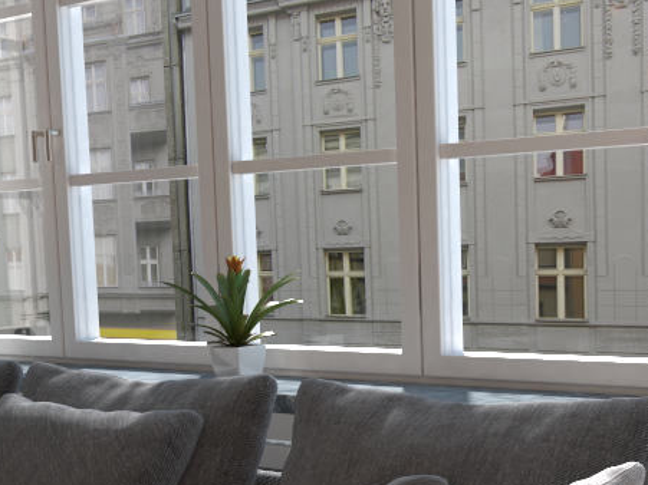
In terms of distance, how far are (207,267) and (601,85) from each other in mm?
58152

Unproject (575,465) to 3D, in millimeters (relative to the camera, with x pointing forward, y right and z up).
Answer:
(2101, 425, -376)

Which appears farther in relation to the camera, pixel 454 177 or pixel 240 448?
pixel 454 177

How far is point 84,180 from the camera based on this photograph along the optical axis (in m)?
3.92

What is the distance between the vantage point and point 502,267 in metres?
62.1

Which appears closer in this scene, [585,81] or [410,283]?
[410,283]

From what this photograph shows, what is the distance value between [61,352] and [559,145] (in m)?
1.86

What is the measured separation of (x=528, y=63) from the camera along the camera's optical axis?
61.5m

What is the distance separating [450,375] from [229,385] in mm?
591

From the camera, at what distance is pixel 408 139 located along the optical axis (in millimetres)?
3113

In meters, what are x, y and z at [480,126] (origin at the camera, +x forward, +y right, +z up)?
(62.82, 7.68, 5.60)

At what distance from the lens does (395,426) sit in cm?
238

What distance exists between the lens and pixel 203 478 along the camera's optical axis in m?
2.65

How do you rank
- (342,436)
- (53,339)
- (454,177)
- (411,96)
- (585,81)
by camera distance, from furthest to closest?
(585,81)
(454,177)
(53,339)
(411,96)
(342,436)

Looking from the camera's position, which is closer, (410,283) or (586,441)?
(586,441)

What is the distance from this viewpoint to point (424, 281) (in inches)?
122

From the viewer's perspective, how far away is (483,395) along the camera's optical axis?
9.26ft

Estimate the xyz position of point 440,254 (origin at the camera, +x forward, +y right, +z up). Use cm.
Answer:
(307, 28, -3)

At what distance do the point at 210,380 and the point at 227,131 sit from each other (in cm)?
92

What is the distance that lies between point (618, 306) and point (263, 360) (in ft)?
189

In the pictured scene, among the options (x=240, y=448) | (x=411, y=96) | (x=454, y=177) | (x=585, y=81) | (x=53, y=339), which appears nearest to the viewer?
(x=240, y=448)

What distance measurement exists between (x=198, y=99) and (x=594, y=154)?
5797 cm

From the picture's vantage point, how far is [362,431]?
2.41 m
